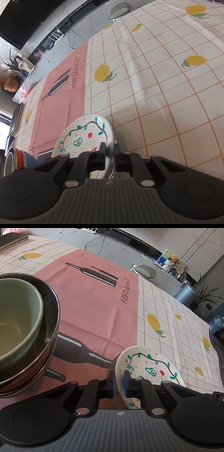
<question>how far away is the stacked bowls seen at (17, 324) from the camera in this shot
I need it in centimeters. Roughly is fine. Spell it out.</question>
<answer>twelve centimetres</answer>
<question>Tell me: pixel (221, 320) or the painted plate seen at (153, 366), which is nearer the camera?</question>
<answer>the painted plate seen at (153, 366)</answer>
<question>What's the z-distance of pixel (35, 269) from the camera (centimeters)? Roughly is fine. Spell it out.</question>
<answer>twenty-six centimetres</answer>
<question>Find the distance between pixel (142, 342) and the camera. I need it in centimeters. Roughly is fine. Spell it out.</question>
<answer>twenty-eight centimetres</answer>
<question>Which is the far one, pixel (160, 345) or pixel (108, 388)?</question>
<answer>pixel (160, 345)</answer>
